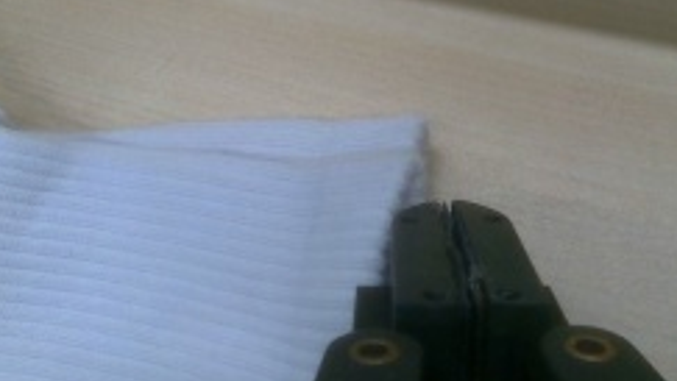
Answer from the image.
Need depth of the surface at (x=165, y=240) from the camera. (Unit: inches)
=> 4.3 inches.
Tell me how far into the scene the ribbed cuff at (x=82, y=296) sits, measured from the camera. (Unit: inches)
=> 4.3 inches.
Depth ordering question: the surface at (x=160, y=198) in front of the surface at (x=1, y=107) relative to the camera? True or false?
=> True.
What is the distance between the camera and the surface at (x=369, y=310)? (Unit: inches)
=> 3.2 inches.
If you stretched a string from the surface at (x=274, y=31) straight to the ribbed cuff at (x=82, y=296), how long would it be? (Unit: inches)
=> 2.8 inches.
